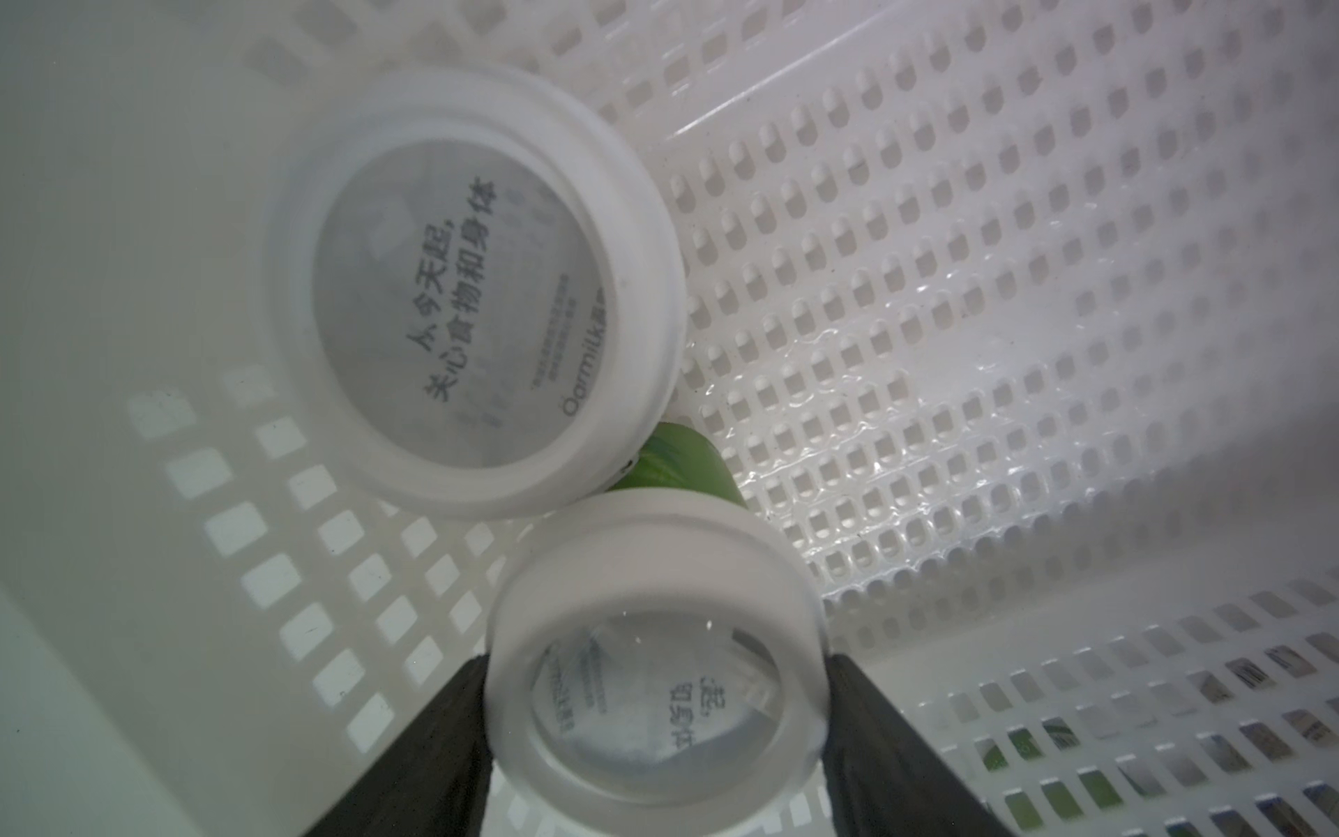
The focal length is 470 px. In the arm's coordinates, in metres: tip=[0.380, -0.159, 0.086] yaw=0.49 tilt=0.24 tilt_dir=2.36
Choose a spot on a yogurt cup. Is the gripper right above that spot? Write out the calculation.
Yogurt cup: at (656, 681)
Spot straight below the gripper: (661, 677)
Offset right in the image ≈ 0.001 m
Offset up in the image ≈ 0.008 m
Image right, in the arm's axes = (cos(yaw), sin(yaw)) = (cos(0.49), sin(0.49)) = (0.882, 0.471)
Image up, in the arm's axes = (-sin(yaw), cos(yaw)) = (-0.471, 0.882)
Move = offset right × image right + offset up × image up = 0.001 × (0.882, 0.471) + 0.008 × (-0.471, 0.882) = (-0.003, 0.008) m
Target = tip + move = (0.380, -0.159) + (-0.003, 0.008) = (0.377, -0.151) m
Distance to move = √((-0.003)² + 0.008²) = 0.009 m
Lined up (within 0.02 m)? 0.009 < 0.02, so yes
